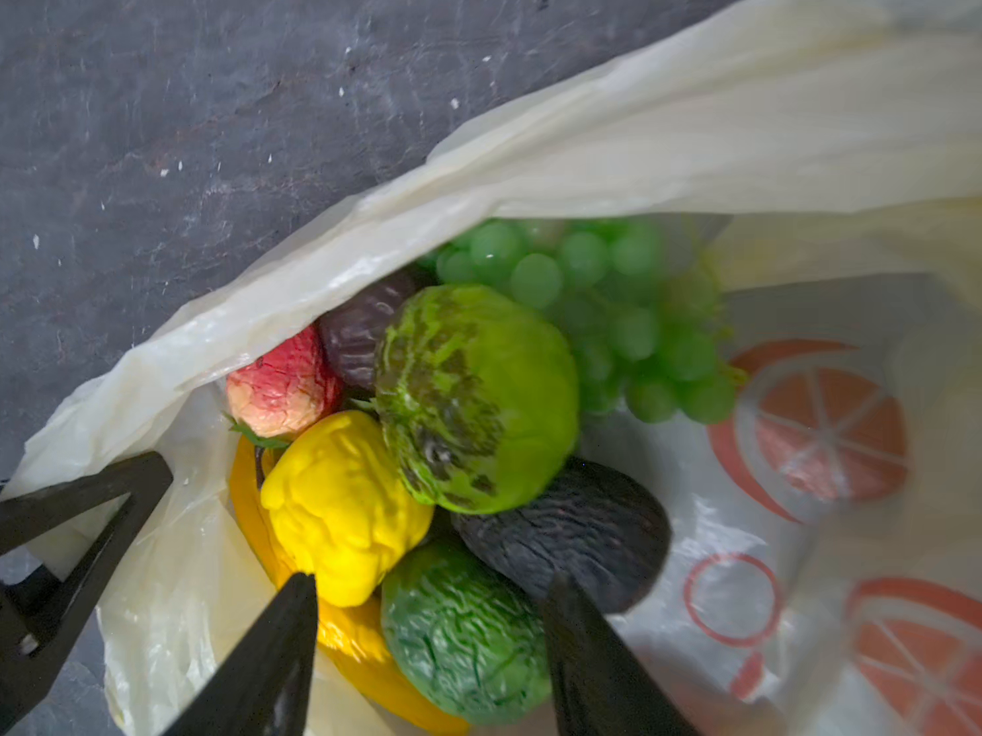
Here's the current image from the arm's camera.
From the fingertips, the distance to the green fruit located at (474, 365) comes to 5.6 cm.
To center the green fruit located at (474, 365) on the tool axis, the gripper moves 1.4 cm right and 2.4 cm up.
